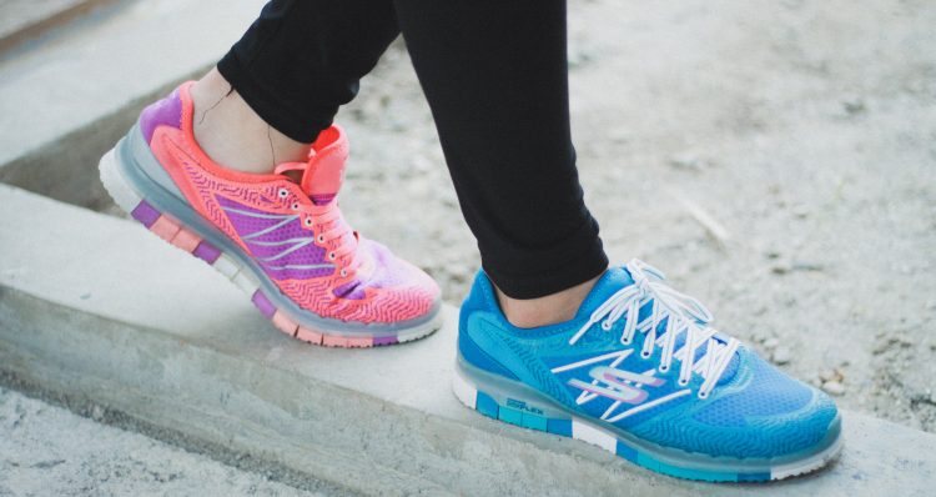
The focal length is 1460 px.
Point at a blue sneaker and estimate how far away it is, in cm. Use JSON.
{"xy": [645, 383], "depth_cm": 91.1}
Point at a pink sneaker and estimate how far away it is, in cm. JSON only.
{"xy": [272, 232], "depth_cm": 100.2}
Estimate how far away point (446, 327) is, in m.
1.060
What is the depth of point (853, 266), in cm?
132.6
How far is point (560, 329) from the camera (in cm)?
91.8
